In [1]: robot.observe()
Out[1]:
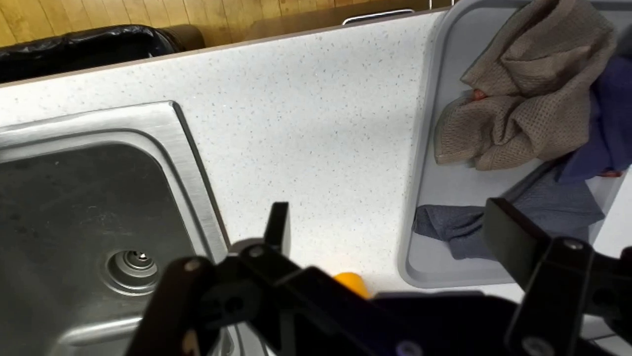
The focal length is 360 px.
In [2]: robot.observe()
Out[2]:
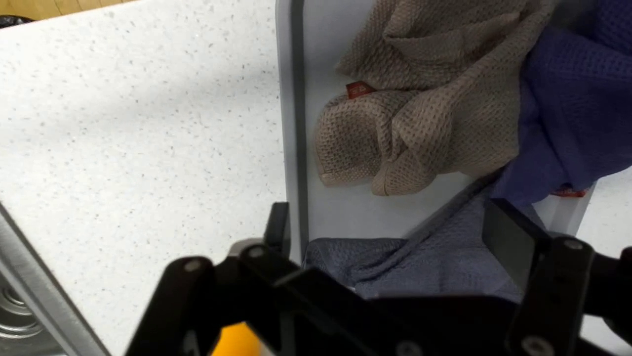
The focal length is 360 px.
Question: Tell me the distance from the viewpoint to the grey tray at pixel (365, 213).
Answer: The depth is 14.4 in.

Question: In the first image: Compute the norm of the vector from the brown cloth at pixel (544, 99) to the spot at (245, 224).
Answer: About 14.9 in, straight-line.

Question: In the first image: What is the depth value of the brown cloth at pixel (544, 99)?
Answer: Estimated at 14.3 in.

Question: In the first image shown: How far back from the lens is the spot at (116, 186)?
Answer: Roughly 22.9 in from the viewpoint.

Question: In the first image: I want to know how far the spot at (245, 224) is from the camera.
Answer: Depth: 19.2 in.

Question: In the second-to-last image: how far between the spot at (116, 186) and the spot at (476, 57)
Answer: Just about 21.9 in.

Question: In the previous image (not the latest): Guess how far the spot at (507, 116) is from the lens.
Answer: The spot at (507, 116) sits about 15.7 in away.

